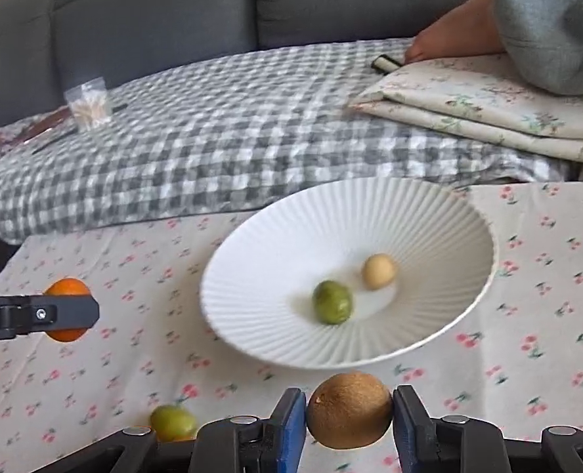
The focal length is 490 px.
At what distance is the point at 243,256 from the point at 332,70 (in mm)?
470

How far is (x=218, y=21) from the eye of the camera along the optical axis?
994 mm

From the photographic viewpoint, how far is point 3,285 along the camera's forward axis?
1.858 ft

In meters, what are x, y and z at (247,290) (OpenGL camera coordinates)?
(-0.035, -0.041, -0.377)

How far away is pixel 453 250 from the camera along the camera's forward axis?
351mm

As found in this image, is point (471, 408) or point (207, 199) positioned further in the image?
point (207, 199)

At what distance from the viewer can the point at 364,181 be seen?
1.441ft

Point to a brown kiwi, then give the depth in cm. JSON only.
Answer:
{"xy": [348, 410], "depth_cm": 12.5}

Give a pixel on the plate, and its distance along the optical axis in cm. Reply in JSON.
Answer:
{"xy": [284, 248], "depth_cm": 41.7}

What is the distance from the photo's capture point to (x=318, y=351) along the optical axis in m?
0.303

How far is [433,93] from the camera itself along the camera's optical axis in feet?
1.578

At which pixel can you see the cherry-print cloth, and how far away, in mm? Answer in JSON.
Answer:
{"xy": [580, 320], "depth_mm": 288}

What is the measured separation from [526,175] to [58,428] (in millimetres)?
459

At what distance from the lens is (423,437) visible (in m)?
0.095

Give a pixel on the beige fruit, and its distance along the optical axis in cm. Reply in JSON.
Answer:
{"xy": [380, 271], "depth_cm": 36.1}

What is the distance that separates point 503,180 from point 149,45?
91.2 centimetres

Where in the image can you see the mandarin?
(66, 287)

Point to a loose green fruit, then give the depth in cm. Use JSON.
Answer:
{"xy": [171, 420], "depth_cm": 29.6}

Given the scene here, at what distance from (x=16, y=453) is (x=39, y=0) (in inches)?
51.67

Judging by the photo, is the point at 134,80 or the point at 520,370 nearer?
the point at 520,370

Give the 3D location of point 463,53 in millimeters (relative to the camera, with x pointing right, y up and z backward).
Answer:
(225, 254, -605)

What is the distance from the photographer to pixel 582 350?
0.268 m

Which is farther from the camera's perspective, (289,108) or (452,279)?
(289,108)
